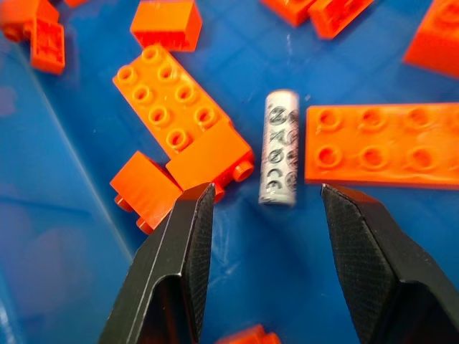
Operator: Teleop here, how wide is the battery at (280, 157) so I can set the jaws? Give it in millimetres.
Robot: About 14 mm.
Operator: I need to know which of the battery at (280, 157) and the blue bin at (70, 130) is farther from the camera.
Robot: The blue bin.
